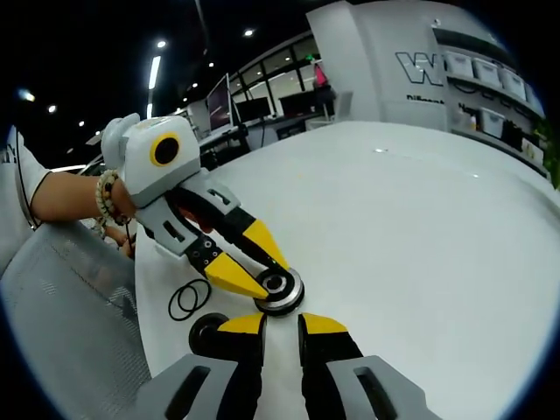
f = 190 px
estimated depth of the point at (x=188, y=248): 0.125 m
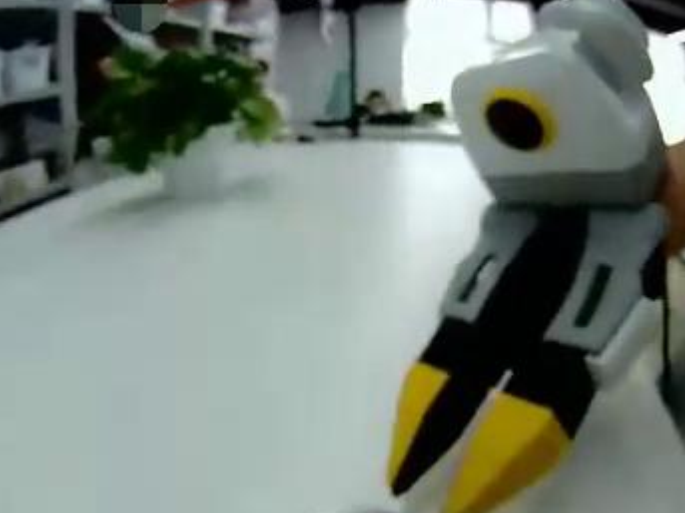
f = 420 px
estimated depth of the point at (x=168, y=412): 0.196 m
